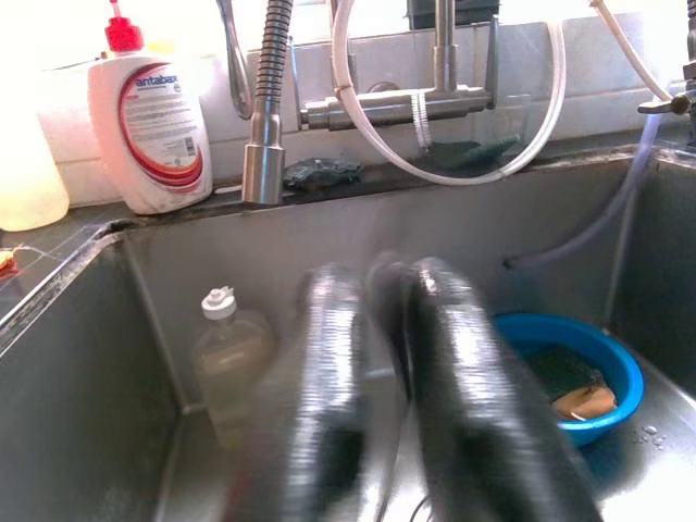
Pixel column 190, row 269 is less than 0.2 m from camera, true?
no
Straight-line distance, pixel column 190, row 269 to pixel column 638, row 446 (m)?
About 0.454 m, straight-line.
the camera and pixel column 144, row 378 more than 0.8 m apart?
no
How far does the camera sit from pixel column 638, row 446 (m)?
0.396 m from the camera.
